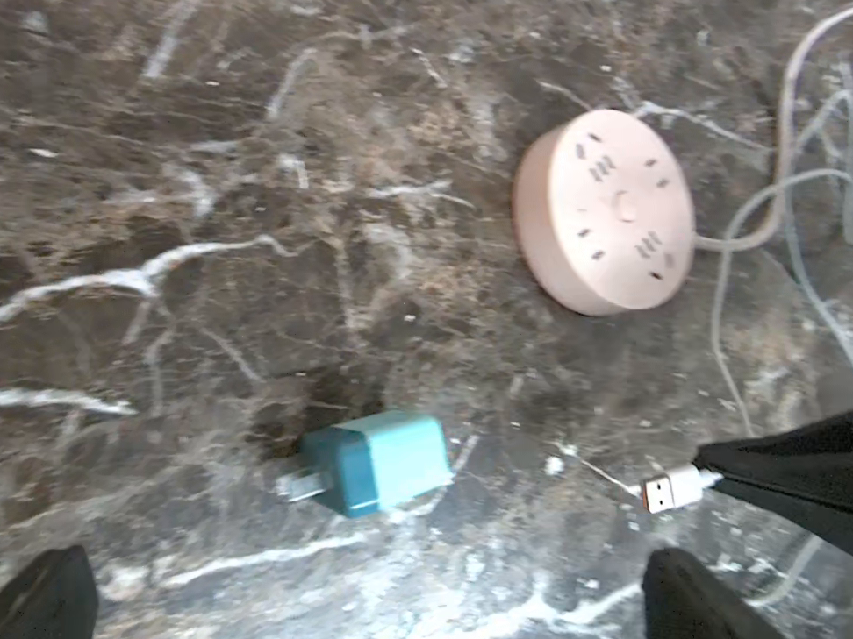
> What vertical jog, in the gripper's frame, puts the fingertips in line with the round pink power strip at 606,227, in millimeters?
Down 41 millimeters.
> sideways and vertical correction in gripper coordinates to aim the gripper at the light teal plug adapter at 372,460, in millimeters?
Right 3 millimeters, down 75 millimeters.
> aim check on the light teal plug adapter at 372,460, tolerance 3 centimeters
No.
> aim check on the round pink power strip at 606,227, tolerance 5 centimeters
No.
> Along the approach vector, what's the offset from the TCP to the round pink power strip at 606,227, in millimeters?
210 millimeters.
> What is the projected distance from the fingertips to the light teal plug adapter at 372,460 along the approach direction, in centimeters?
9.7 centimeters.
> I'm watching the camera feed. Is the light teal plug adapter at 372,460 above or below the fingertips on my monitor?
Above.
